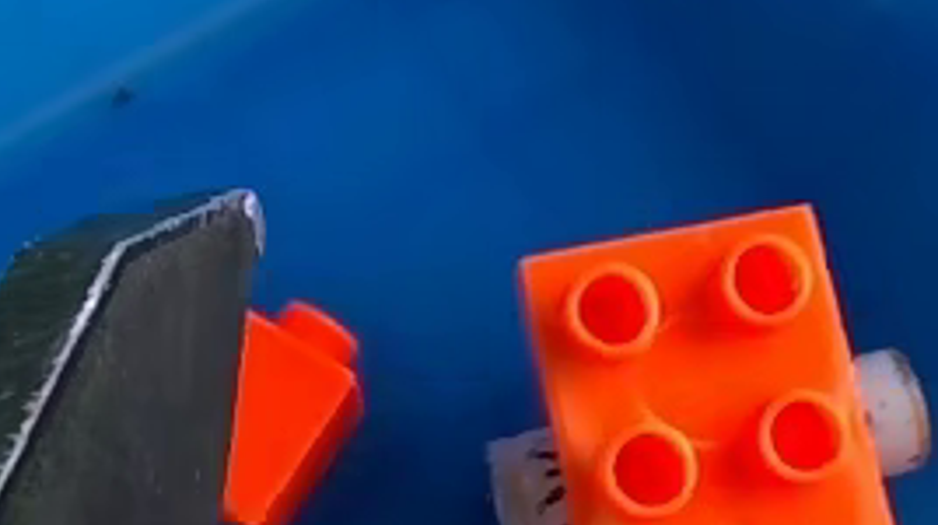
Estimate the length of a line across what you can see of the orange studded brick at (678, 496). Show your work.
Actual size: about 3.1 cm
Opposite edges: (569, 518), (878, 456)
Size in pixels = sqrt((878 - 569)^2 + (518 - 456)^2) = 315 px
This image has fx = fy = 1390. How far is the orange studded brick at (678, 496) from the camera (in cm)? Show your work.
Depth = focal length * actual size / size in pixels = 1390 * 3.1 / 315 = 13.7 cm
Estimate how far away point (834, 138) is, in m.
0.19
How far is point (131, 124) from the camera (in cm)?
18.2
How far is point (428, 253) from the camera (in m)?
0.18
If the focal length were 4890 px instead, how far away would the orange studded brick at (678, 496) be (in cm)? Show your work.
Depth = focal length * actual size / size in pixels = 4890 * 3.1 / 315 = 48.1 cm
